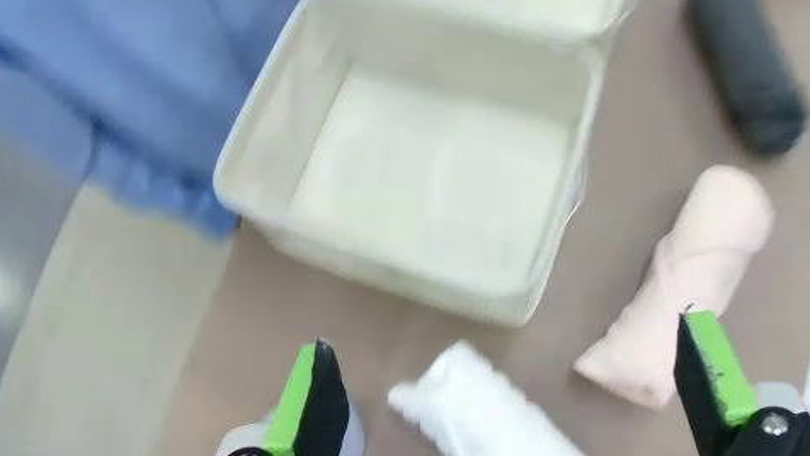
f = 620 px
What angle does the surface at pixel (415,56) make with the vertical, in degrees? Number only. 4
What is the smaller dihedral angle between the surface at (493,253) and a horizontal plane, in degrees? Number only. 1
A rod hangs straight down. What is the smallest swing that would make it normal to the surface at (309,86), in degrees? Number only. 83
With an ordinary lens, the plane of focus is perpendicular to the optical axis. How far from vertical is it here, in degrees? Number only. 72
